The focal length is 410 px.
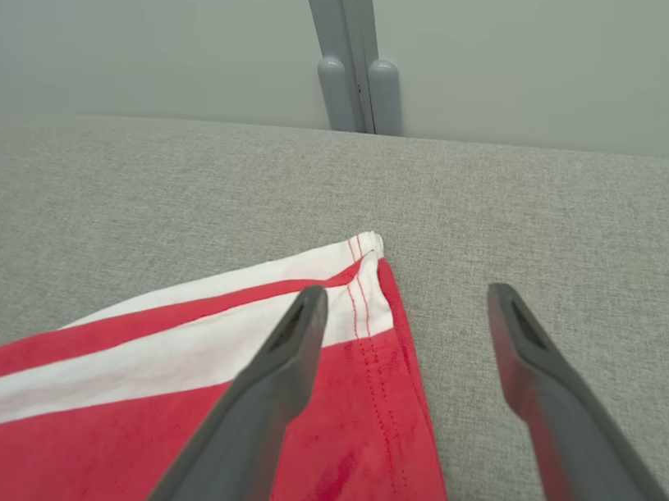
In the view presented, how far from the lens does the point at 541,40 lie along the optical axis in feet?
1.43

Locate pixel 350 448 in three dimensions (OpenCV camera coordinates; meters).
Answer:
(0.006, 0.076, 0.152)

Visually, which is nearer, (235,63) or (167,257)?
(167,257)

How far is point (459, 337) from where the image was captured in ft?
0.58

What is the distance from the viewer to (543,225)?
20.9cm

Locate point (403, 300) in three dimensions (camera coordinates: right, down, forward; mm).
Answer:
(34, 24, 193)

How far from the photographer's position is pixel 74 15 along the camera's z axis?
59.4 centimetres

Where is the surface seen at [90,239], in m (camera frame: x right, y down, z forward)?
(-0.139, -0.006, 0.251)

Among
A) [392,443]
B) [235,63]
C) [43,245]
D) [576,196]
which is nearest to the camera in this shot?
[392,443]

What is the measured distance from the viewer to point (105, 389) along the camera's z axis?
177 millimetres

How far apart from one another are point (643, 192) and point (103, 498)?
300 mm

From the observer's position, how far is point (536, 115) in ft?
1.69

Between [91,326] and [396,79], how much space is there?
0.47m

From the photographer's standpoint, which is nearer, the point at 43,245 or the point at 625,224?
the point at 625,224

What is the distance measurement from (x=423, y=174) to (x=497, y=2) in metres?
0.30

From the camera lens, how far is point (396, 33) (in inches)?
19.02

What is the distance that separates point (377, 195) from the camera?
24.1 centimetres

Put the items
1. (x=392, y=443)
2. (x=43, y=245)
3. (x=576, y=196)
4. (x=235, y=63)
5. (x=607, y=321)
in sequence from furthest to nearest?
(x=235, y=63) → (x=43, y=245) → (x=576, y=196) → (x=607, y=321) → (x=392, y=443)

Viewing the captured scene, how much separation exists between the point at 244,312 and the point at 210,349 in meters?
0.02

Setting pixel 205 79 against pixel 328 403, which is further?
pixel 205 79

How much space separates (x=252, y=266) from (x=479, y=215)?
0.13m

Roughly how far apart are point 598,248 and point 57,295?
0.939 ft

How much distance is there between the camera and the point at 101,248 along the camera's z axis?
9.66 inches
